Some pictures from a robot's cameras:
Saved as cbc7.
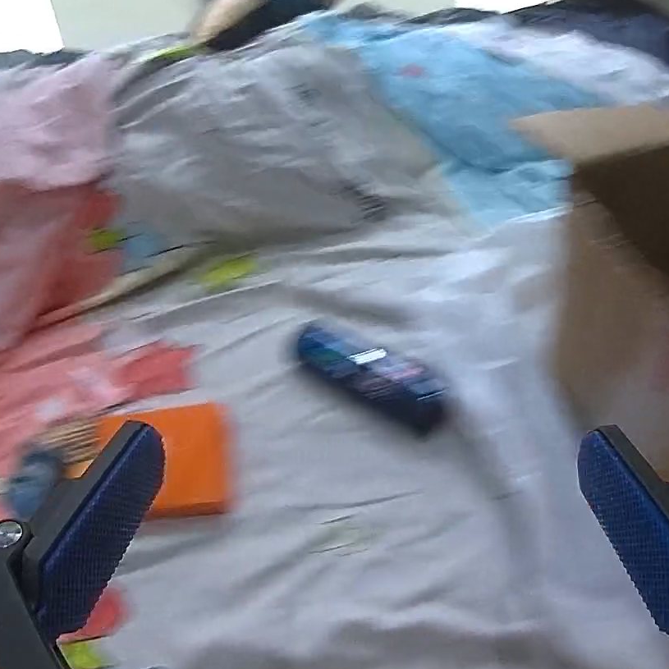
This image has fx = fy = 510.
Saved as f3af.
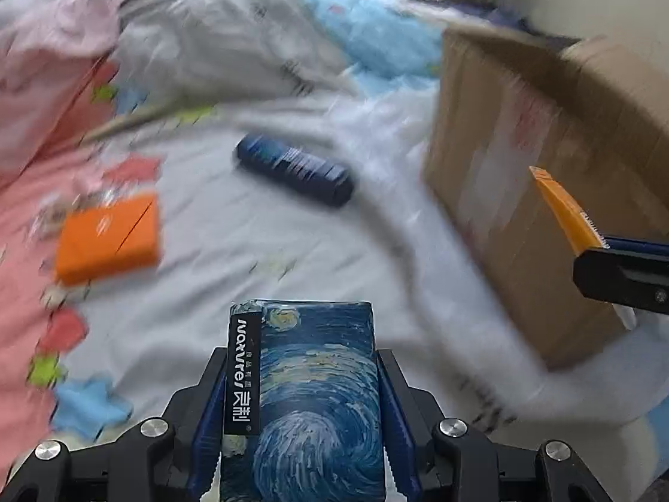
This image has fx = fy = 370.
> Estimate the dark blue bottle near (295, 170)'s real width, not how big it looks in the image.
Something like 4 centimeters.
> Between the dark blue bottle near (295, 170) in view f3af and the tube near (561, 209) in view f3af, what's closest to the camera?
The tube is closer.
